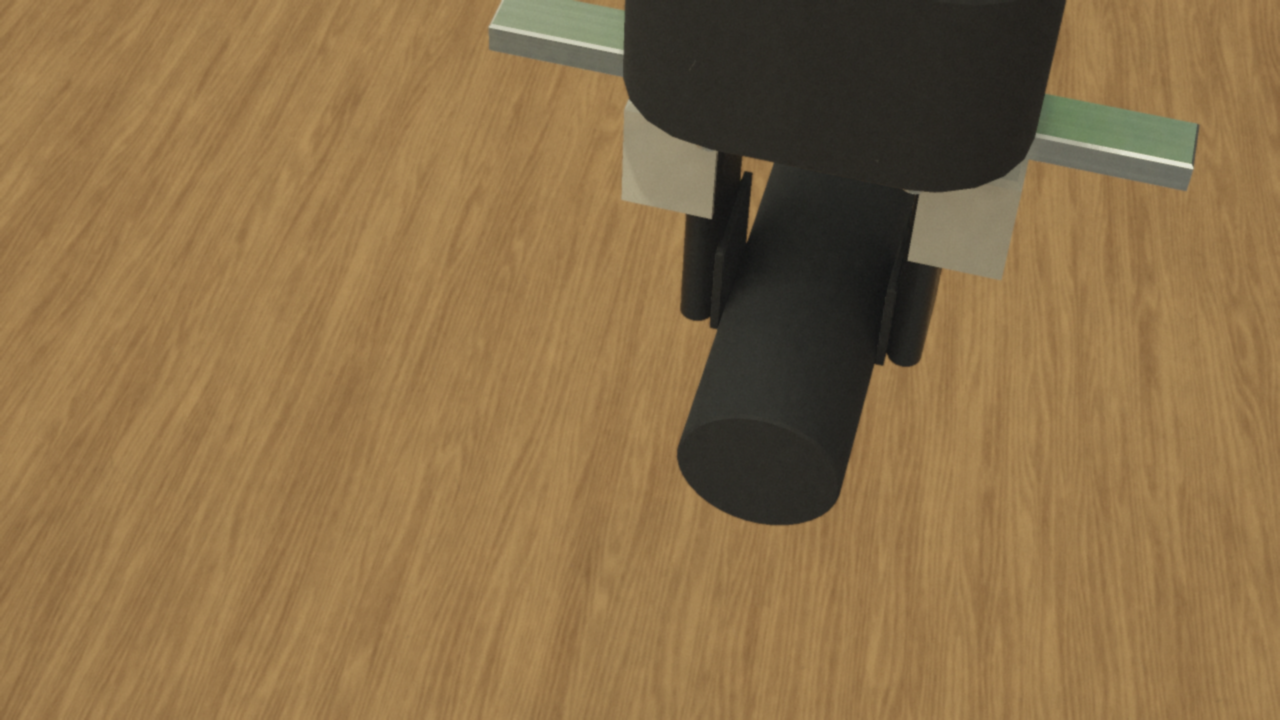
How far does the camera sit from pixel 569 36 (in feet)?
1.158

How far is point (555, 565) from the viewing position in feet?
6.379

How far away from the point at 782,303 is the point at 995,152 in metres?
0.063

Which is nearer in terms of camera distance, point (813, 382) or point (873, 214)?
point (813, 382)

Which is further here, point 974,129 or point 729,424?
point 729,424

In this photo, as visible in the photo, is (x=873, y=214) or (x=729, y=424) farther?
(x=873, y=214)

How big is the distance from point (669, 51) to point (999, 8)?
52 millimetres

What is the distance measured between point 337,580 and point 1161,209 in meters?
1.062

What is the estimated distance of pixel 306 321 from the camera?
89.53 inches

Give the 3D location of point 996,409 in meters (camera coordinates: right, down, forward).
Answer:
(0.362, 0.050, 2.107)

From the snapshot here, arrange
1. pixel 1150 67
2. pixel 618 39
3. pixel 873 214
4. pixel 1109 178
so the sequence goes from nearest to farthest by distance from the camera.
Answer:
pixel 618 39, pixel 873 214, pixel 1109 178, pixel 1150 67

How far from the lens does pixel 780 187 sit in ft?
1.304

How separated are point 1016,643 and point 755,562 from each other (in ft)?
0.832

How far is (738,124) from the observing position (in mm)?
324

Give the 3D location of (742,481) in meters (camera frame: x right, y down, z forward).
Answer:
(0.018, 0.022, 0.368)

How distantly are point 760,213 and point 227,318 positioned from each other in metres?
1.946

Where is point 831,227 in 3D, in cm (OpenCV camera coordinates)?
(3.5, -2.5, 38.5)

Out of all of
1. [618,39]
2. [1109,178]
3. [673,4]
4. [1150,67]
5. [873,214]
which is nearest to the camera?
[673,4]

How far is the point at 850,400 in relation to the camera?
1.203 ft

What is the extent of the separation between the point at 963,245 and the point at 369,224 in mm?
2110

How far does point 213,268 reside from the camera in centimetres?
236.4

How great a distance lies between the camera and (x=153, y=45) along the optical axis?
2.801 meters

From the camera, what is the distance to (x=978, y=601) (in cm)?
188.5
